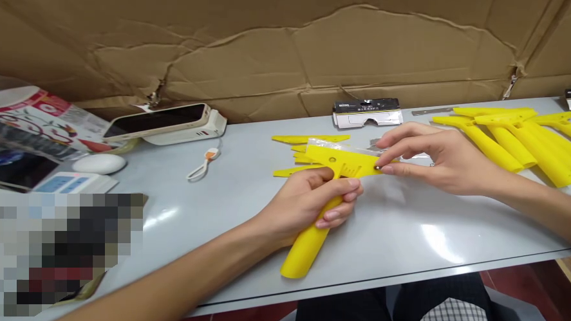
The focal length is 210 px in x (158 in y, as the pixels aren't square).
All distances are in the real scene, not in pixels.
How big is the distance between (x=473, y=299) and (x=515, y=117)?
1.563 feet

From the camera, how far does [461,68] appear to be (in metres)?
0.30

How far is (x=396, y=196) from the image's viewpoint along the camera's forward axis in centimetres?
25.0

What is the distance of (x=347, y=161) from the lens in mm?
215

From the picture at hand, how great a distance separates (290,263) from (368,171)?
0.497 feet

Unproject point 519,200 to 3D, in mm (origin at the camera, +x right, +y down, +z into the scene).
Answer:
(196, 45, 115)

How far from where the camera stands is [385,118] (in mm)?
349

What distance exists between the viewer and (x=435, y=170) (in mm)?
158

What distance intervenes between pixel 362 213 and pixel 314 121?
273 millimetres

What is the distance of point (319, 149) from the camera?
0.22 meters

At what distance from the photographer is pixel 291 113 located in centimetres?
47.4

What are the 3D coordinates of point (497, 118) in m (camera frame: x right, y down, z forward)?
(0.318, -0.102, 0.238)

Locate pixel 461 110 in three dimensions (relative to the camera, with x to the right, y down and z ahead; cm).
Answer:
(29.7, -13.2, 29.9)

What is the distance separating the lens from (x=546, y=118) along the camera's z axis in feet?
0.73

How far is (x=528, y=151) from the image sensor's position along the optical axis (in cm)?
18.6

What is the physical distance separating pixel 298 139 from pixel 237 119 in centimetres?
15.8

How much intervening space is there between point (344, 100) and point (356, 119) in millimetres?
64

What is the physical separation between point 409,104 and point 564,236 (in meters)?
0.38
